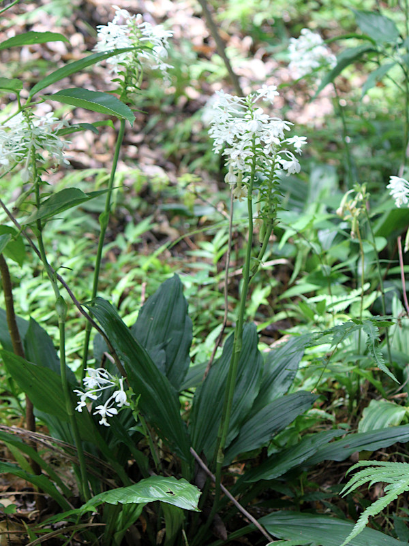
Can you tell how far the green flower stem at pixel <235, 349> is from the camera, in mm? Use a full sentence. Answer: The range from the camera to the green flower stem at pixel <235, 349> is 1018 millimeters.
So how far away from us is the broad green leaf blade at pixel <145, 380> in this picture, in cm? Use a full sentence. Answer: The estimated depth of the broad green leaf blade at pixel <145, 380> from the camera is 105.5 centimeters.
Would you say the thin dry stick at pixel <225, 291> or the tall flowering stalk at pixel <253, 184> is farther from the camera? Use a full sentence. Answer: When the thin dry stick at pixel <225, 291> and the tall flowering stalk at pixel <253, 184> are compared by camera distance, the farther is the thin dry stick.
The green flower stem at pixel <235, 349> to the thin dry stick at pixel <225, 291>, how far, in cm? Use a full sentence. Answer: As the crow flies, the green flower stem at pixel <235, 349> to the thin dry stick at pixel <225, 291> is 17.5 centimeters.
